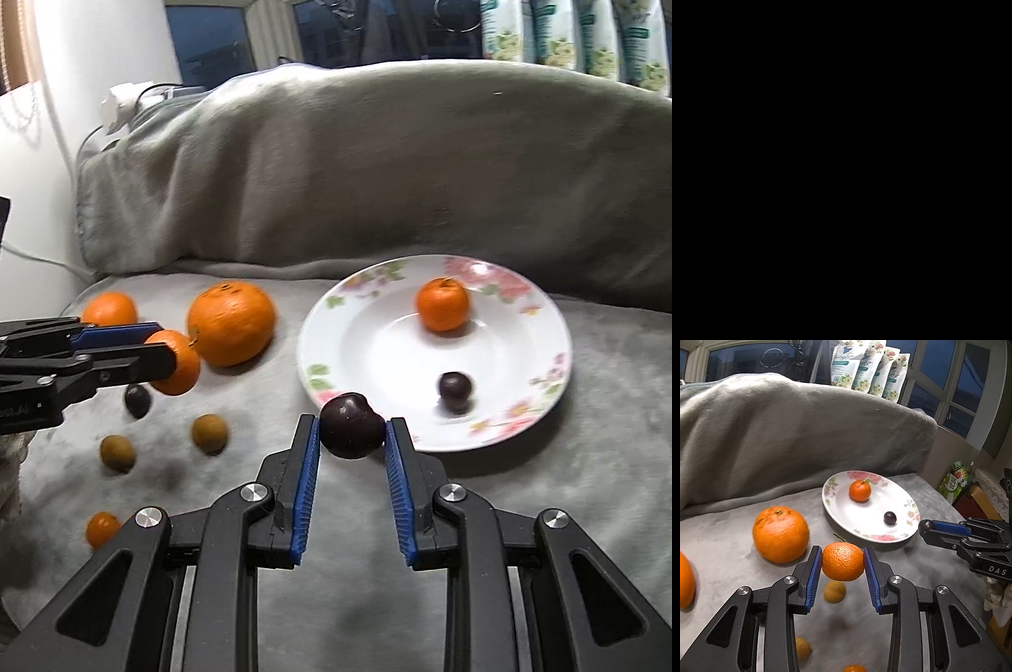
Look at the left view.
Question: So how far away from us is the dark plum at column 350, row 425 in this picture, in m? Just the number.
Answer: 0.114

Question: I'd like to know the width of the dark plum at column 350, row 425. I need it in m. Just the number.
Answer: 0.022

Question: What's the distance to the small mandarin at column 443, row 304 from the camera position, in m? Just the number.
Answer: 0.232

